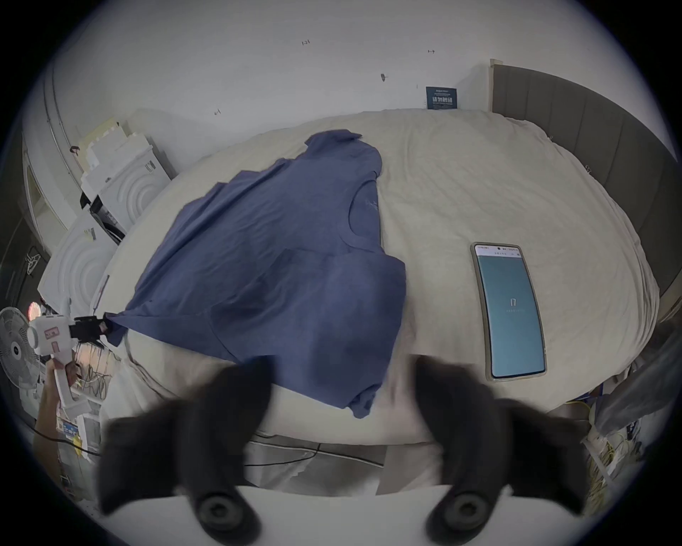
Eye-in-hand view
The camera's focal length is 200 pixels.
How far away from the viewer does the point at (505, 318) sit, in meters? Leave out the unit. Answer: 0.163
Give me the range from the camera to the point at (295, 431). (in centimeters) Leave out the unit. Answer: 15.8
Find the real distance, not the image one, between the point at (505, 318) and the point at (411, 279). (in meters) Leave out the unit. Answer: 0.116
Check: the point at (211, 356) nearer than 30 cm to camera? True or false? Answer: true
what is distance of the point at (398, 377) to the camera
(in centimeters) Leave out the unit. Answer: 16.5
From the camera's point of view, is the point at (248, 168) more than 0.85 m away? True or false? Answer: false
